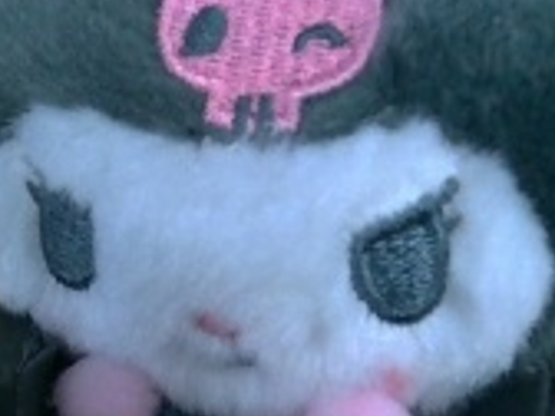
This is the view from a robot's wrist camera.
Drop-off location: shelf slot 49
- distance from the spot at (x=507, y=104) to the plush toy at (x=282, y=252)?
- Around 2.4 centimetres.
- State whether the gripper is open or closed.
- No gripper can be clearly seen, so its state can't be told.
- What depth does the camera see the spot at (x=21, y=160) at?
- Around 6.9 centimetres.
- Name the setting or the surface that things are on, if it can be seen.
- Not visible; the plush fills the view.
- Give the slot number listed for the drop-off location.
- Slot 49
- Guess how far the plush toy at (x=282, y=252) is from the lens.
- Around 6.7 centimetres.
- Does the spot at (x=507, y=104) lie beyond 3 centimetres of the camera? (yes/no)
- Yes.
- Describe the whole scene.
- A close-up shows the fluffy white face of a plush character with dark embroidered eyes and a small pink nose. It wears a dark hood with a pink embroidered skull that has one eye winking. Round pink pom-poms are partly visible along the bottom edge.
